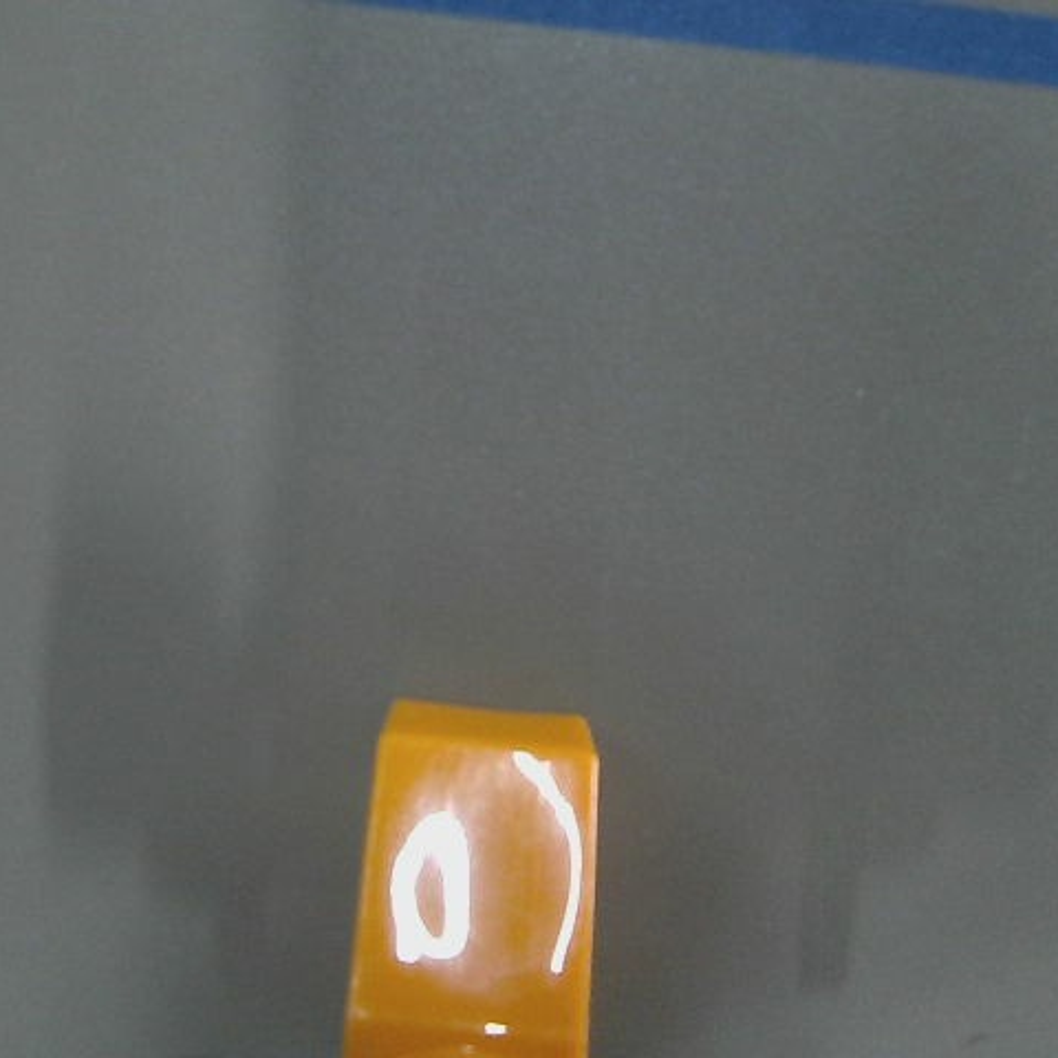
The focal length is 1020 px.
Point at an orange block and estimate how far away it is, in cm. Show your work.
Position in the image: (472, 964)
Edges: (362, 878), (593, 889)
Size in the image = sqrt((593 - 362)**2 + (889 - 878)**2) = 231 px
True size ~ 3.1 cm
Depth = focal length * true size / size in the image = 1020 * 3.1 / 231 = 13.7 cm
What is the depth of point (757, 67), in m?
0.15
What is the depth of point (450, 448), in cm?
15.8
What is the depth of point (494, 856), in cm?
13.8
